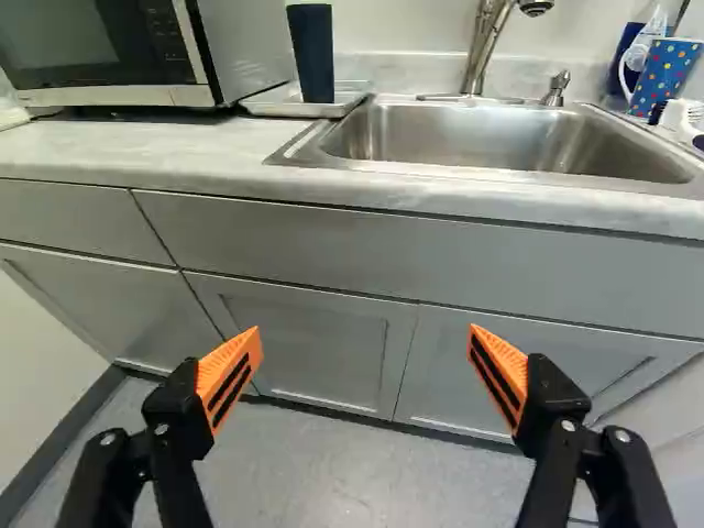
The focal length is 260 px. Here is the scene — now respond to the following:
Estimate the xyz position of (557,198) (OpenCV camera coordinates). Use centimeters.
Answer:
(21.4, -8.4, 28.6)

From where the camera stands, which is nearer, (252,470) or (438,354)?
(438,354)

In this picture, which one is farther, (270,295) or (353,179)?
(270,295)

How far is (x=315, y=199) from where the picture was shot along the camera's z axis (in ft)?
1.098

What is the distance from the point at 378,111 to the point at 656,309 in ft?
2.168

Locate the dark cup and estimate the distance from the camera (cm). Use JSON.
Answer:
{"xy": [314, 55], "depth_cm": 51.4}

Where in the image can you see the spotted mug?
(664,79)

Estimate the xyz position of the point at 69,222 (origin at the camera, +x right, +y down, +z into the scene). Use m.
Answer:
(-0.533, -0.095, 0.466)

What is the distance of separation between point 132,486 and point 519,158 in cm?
84.3

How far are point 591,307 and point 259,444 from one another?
3.072 ft

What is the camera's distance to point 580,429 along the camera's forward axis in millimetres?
107

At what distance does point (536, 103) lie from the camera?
25.00 inches

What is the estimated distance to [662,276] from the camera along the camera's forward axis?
1.046 feet

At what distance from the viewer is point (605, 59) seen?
629mm

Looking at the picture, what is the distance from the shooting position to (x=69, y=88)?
0.527 meters

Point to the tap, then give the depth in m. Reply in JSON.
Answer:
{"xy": [484, 50], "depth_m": 0.563}

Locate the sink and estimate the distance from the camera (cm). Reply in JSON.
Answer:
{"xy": [495, 138], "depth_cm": 65.2}

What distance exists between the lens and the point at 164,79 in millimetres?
507

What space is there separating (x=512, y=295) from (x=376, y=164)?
0.269 metres

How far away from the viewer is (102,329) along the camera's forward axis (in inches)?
30.77

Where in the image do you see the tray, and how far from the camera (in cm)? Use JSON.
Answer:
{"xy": [264, 107], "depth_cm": 52.4}

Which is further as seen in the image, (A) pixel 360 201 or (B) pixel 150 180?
(B) pixel 150 180
